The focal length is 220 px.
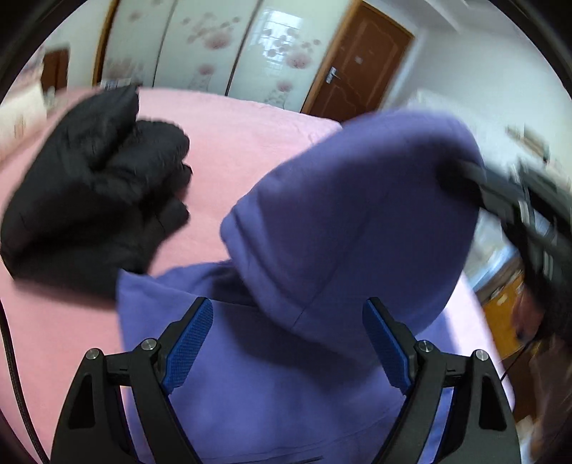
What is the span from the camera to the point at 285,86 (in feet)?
5.37

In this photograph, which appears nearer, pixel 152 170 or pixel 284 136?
pixel 152 170

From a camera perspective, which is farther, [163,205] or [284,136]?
[284,136]

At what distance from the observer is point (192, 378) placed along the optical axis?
0.572 ft

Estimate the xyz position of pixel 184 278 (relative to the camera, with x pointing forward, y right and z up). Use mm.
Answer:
(235, -117, -44)

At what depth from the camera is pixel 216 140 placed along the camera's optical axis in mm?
591

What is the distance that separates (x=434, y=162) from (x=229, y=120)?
33.48 inches

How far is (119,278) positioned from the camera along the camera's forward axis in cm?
18.5

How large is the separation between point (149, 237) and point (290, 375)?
0.23 meters

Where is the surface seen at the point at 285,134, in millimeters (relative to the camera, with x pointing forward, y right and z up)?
(813, 2, 432)

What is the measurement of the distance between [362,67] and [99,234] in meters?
3.03

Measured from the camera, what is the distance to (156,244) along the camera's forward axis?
24.9cm

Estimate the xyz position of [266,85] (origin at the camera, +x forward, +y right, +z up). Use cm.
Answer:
(160.5, -16.4, 140.0)

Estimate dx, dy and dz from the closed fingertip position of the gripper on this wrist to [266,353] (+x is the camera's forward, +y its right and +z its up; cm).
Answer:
(8.8, -1.9, -8.9)

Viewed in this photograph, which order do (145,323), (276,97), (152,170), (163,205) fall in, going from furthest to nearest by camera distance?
(276,97), (163,205), (152,170), (145,323)

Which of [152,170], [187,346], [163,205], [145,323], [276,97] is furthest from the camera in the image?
[276,97]

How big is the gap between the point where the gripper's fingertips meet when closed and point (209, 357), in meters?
0.13

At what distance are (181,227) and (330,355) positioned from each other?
288mm

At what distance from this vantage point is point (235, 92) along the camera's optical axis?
5.300 ft

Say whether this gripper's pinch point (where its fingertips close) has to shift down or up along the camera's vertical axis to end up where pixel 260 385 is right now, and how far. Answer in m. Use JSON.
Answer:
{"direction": "down", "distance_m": 0.116}

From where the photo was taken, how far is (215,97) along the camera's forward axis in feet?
3.35

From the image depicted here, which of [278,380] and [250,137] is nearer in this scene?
[278,380]

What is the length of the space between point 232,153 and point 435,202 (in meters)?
0.56

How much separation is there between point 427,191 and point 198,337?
0.14 meters

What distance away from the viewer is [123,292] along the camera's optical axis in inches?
7.02

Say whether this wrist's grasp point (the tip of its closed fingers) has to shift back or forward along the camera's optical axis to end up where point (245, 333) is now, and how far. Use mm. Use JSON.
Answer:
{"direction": "forward", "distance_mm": 95}

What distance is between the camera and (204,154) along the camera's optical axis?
1.681 ft
